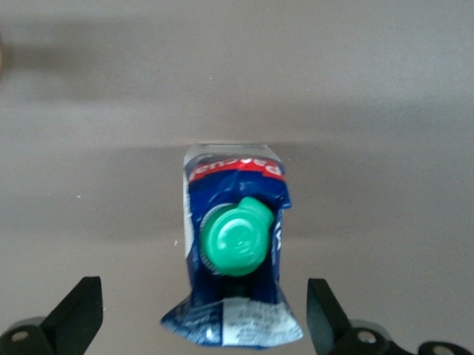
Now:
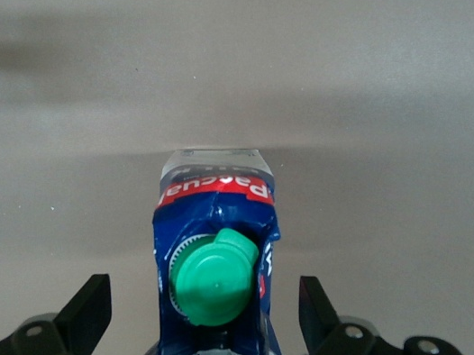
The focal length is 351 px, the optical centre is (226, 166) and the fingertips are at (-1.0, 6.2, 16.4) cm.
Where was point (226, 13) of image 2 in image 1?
[240, 21]
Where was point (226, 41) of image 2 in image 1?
[239, 46]
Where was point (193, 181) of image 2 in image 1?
[218, 162]
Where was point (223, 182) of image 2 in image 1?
[244, 162]
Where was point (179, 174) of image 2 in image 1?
[204, 158]
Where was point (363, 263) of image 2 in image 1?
[364, 251]
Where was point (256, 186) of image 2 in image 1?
[271, 166]
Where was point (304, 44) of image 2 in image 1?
[310, 49]
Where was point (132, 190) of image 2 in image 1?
[151, 180]
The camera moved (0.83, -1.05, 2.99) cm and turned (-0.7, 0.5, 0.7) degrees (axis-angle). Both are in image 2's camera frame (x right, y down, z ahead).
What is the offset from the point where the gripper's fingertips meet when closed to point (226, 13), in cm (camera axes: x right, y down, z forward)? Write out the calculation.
Same point in image 1: (240, 21)
Lens distortion: small
Without the rotation = (240, 21) rotated by (0.7, -0.5, -0.7) degrees = (235, 16)
Parallax in x = 235 - 226 = 9 px, too small to triangulate
Depth ≈ 28.9 cm
Right of the camera = (x - centre x) * depth / focal length = (226 - 226) * 28.9 / 351 = 0.0 cm
Down from the camera = (y - centre y) * depth / focal length = (13 - 166) * 28.9 / 351 = -12.6 cm
From the fingertips = (right, down, depth) - fingertips = (0.0, -12.6, 28.9) - (-1.0, 6.2, 16.4) = (1.0, -18.8, 12.5) cm
Between the fingers? no
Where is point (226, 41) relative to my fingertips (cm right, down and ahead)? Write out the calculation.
Same point in image 1: (239, 46)
Lens distortion: small
Without the rotation = (239, 46) rotated by (0.7, -0.5, -0.7) degrees = (234, 41)
Parallax in x = 234 - 226 = 8 px, too small to triangulate
Depth ≈ 29.4 cm
Right of the camera = (x - centre x) * depth / focal length = (226 - 226) * 29.4 / 351 = 0.0 cm
Down from the camera = (y - centre y) * depth / focal length = (41 - 166) * 29.4 / 351 = -10.5 cm
From the fingertips = (right, down, depth) - fingertips = (0.0, -10.5, 29.4) - (-1.0, 6.2, 16.4) = (1.0, -16.7, 13.0) cm
Between the fingers? no
